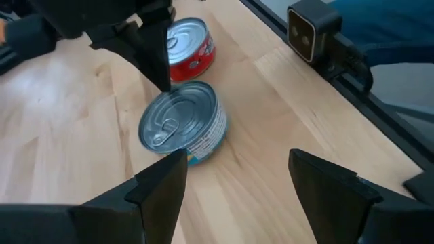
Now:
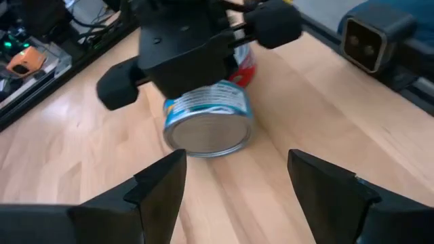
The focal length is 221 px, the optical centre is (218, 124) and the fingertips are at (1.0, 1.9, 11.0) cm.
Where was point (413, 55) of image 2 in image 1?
[338, 47]
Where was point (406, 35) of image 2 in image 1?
[336, 29]
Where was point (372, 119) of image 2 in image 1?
[304, 103]
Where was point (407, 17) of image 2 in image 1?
[334, 13]
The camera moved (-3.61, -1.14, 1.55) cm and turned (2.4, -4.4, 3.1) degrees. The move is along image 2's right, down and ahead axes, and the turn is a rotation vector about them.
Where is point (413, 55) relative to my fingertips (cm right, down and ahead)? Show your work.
Match in image 1: (338, 47)
Lens distortion: small
With the camera's turn undone = (338, 47) rotated by (-2.4, 4.4, -3.1) degrees = (355, 47)
Disparity in x = 355 − 413 = -58 px
Pixels from centre = 355 − 218 = 137 px
Depth = (focal length × move right − pixels from centre × move ahead) / disparity = (221 × (-3.61) − 137 × 1.55) / (-58) = (-797.81 − 212.35) / (-58) = -1010.16 / (-58) = 17.4 cm
Right of the camera ≈ 15.6 cm
Down from the camera ≈ -5.5 cm
Offset = (right, down, depth) − fingertips = (15.6, -5.5, 17.4) − (1.0, 1.9, 11.0) = (14.6, -7.4, 6.4) cm
Between the fingers? no
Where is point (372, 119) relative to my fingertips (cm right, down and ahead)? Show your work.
Match in image 1: (304, 103)
Lens distortion: small
With the camera's turn undone = (304, 103) rotated by (-2.4, 4.4, -3.1) degrees = (323, 107)
Disparity in x = 323 − 372 = -49 px
Pixels from centre = 323 − 218 = 105 px
Depth = (focal length × move right − pixels from centre × move ahead) / disparity = (221 × (-3.61) − 105 × 1.55) / (-49) = (-797.81 − 162.75) / (-49) = -960.56 / (-49) = 19.6 cm
Right of the camera ≈ 13.9 cm
Down from the camera ≈ -0.4 cm
Offset = (right, down, depth) − fingertips = (13.9, -0.4, 19.6) − (1.0, 1.9, 11.0) = (12.9, -2.3, 8.6) cm
Between the fingers? no
